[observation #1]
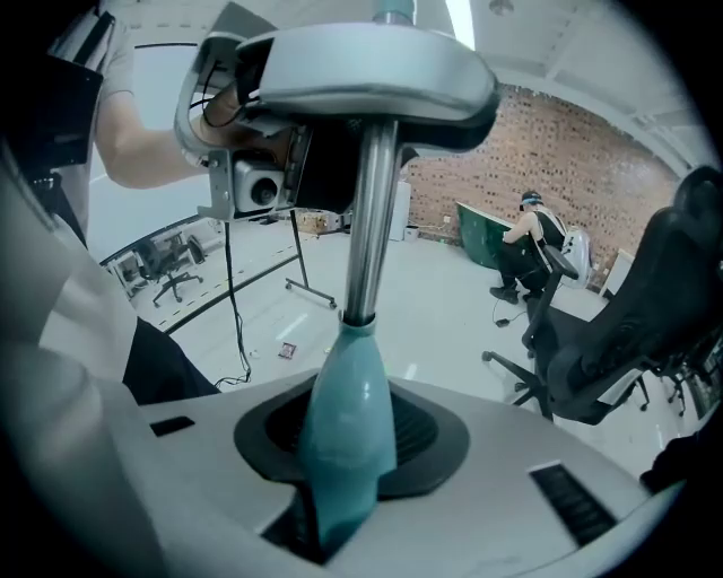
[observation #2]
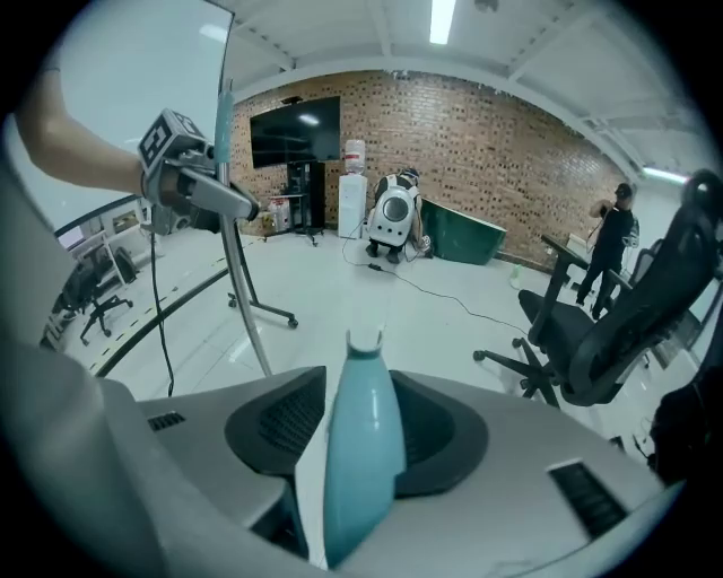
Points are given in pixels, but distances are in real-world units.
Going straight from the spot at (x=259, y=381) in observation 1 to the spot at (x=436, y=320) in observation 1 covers 1.21 m.
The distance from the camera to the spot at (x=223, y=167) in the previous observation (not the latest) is 0.07 m.
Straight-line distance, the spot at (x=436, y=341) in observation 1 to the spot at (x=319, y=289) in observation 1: 1.03 m.
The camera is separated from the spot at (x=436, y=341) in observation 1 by 1.00 m.
